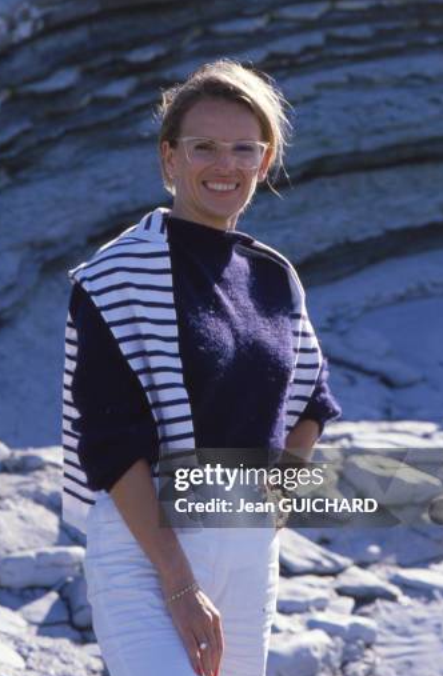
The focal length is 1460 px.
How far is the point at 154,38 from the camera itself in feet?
20.2

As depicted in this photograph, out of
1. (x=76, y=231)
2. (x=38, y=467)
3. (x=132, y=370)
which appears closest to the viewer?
(x=132, y=370)

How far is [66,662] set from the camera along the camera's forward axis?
11.3ft

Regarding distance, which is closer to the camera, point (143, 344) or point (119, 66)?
point (143, 344)

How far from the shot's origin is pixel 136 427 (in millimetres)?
1920

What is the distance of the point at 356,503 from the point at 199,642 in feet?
9.22

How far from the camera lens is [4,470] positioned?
4280mm

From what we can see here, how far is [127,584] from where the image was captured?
1.89 metres

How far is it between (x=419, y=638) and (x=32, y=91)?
2894 mm

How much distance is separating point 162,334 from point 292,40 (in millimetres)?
4602

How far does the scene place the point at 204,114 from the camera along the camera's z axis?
81.1 inches

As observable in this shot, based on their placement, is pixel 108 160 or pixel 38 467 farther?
pixel 108 160

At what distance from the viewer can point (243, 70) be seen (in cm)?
210

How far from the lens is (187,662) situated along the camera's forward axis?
1833mm

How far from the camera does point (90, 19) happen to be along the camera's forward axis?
19.8 feet

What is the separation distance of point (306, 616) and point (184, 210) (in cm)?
196

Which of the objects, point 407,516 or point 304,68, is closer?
point 407,516

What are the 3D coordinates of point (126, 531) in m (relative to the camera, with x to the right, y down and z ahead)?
(-0.13, 0.25, 1.92)

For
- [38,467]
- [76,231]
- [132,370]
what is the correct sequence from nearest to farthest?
[132,370], [38,467], [76,231]

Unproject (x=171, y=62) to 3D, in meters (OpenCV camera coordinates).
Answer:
(-0.21, -1.16, 6.17)

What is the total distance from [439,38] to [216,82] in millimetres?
4803

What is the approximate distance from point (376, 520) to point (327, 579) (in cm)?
46

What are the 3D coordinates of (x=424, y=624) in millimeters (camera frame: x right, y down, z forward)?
(547, 771, 3919)
